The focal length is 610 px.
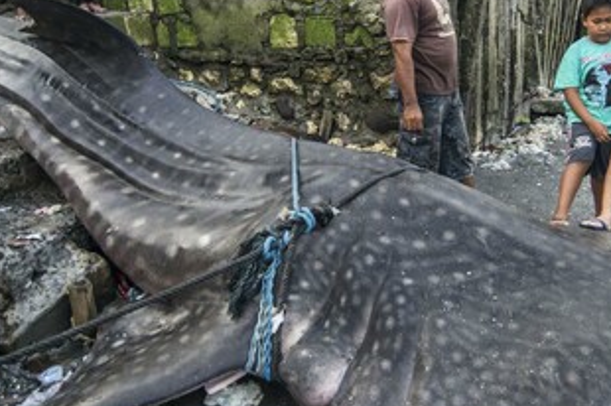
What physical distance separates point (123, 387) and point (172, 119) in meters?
1.80

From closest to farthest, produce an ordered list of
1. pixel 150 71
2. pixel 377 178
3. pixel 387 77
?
pixel 377 178, pixel 150 71, pixel 387 77

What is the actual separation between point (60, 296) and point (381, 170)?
5.33 feet

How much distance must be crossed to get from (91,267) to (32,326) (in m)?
0.39

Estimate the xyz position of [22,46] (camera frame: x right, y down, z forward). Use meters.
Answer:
(-1.90, -1.06, 4.17)

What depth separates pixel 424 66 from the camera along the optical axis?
4032mm

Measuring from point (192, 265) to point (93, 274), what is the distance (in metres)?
0.60

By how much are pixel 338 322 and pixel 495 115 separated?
4050 mm

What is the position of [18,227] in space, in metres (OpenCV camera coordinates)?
(-1.51, 0.12, 3.36)

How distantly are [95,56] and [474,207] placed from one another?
2749 millimetres

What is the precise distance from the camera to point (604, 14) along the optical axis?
340cm

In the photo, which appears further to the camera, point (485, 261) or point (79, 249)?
point (79, 249)

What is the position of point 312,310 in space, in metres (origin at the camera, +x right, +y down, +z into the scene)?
(0.03, 0.41, 2.36)

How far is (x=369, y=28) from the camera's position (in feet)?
15.8

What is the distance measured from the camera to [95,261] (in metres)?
3.18

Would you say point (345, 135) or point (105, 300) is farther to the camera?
point (345, 135)

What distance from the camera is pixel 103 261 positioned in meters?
3.20

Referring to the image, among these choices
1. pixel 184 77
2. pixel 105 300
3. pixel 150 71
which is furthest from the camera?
pixel 184 77

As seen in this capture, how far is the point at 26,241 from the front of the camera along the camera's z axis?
317 centimetres

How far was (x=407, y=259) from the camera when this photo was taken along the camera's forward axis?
231 cm

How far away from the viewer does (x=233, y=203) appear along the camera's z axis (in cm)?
296

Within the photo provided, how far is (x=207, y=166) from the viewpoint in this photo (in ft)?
10.7

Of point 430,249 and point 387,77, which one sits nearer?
point 430,249
